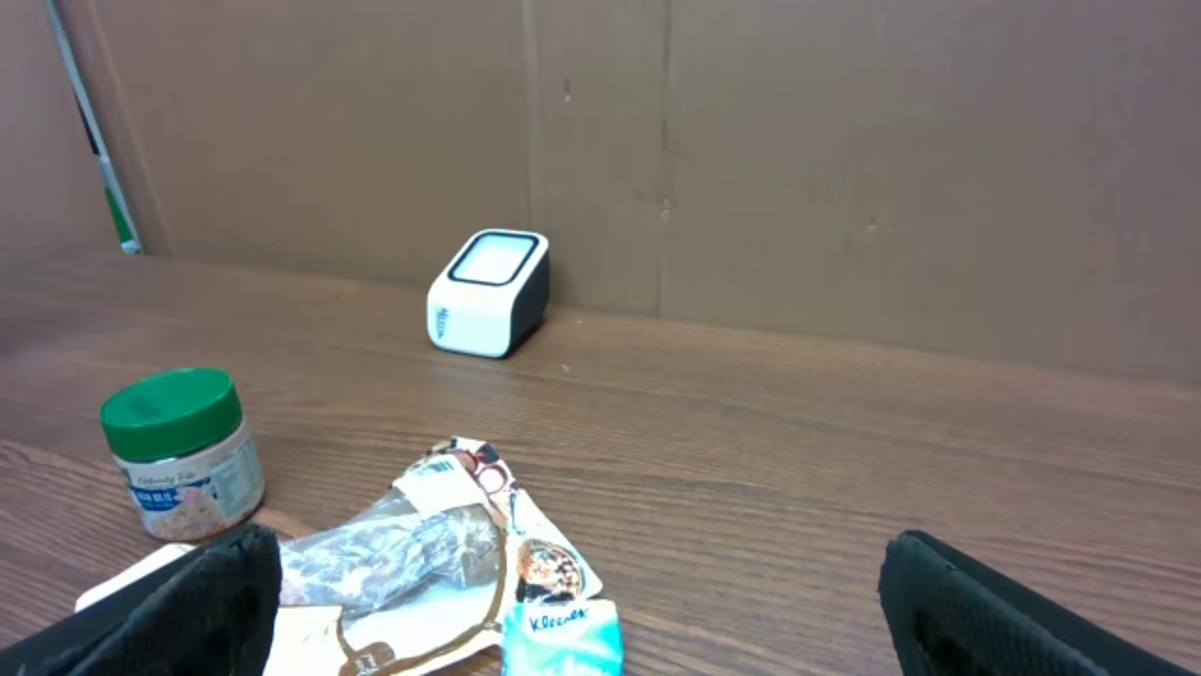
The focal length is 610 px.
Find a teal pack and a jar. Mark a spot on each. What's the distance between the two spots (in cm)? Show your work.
Teal pack: at (560, 635), depth ≈ 26.6 cm
Jar: at (173, 423), depth ≈ 32.6 cm
Gap in the image plane ≈ 22.8 cm
Depth gap = 32.6 - 26.6 = 6.0 cm
Straight-line distance = √(gap in the image plane² + depth gap²) = √(22.8² + 6.0²) = 23.6 cm
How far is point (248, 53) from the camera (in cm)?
70.8
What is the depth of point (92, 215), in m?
0.962
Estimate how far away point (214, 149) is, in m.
0.788
